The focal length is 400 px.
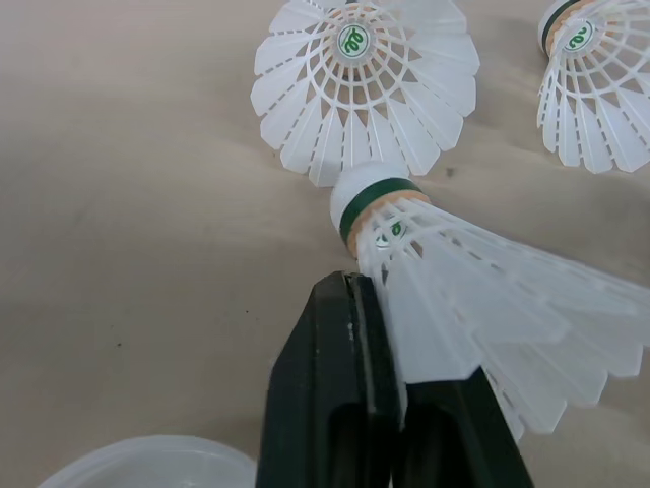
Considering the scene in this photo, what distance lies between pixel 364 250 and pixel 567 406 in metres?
0.063

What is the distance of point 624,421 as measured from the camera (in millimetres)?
92

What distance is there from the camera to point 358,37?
5.24 inches

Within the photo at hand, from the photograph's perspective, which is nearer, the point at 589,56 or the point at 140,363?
the point at 140,363

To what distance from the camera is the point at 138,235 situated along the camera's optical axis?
4.36 inches

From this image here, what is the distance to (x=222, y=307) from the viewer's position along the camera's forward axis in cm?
10.0

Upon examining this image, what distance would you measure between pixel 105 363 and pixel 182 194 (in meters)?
0.052

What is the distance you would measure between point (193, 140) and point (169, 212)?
3.0 cm

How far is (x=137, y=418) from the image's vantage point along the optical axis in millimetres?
85

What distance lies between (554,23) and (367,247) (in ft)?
0.431

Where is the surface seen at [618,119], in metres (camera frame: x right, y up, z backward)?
(0.101, 0.043, -0.136)

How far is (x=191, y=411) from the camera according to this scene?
8.6cm

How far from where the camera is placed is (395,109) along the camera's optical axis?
0.443 ft

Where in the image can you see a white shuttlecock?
(447,275)

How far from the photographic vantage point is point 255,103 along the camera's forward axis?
0.445 ft

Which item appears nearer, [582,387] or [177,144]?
[582,387]

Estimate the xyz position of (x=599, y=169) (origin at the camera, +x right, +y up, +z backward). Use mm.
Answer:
(96, 26, -137)
